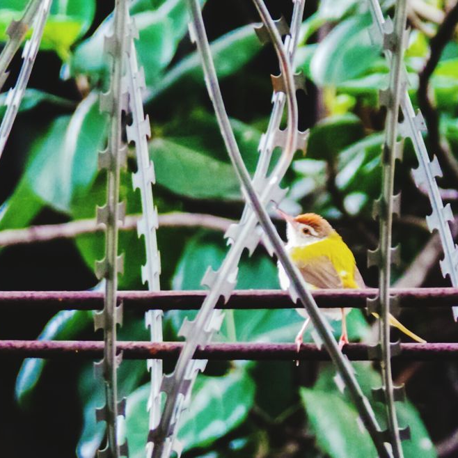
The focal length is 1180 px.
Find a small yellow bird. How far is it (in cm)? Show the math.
Location: (323, 264)
Opposite edges: (278, 209), (419, 341)
Span in the image = sqrt((419 - 278)^2 + (341 - 209)^2) = 193 px
Real span ≈ 11.9 cm
Distance from the camera = focal length * real span / span in the image = 1180 * 11.9 / 193 = 72.8 cm
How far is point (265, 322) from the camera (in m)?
0.822
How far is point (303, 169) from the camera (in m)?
0.877
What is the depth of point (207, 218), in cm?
88.0
